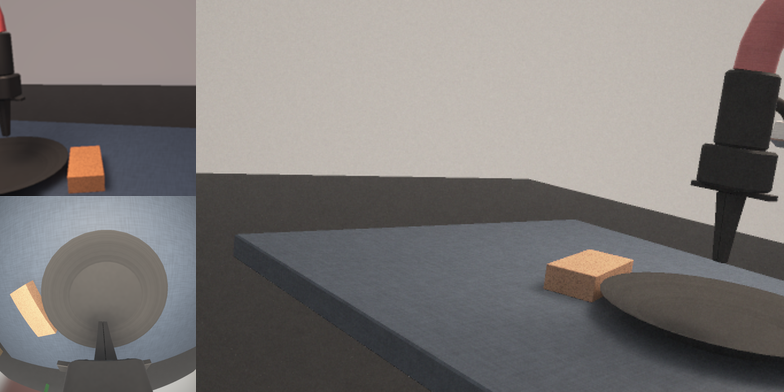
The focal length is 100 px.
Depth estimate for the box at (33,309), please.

Roughly 19.0 centimetres.

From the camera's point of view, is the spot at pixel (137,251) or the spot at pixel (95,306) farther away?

The spot at pixel (95,306).

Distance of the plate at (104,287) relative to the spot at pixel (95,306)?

Roughly 4.5 centimetres.

